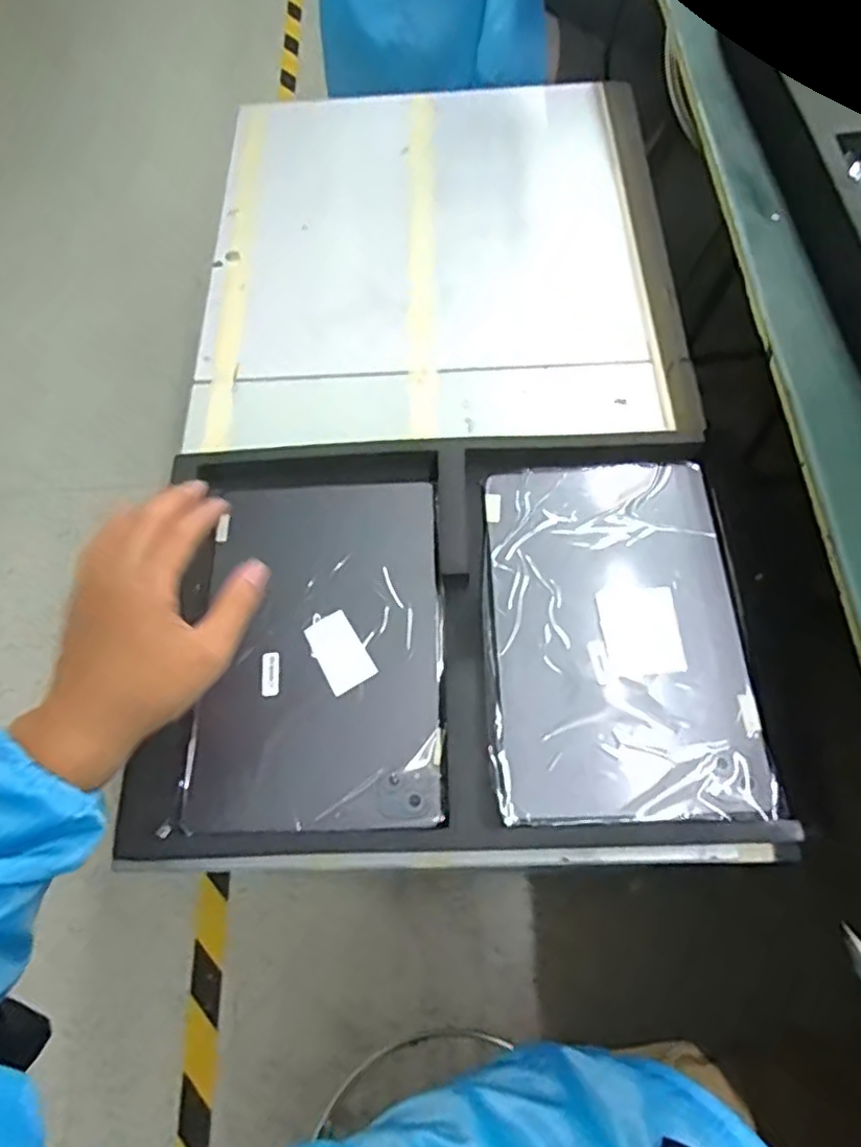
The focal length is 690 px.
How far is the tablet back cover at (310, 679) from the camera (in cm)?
49.4
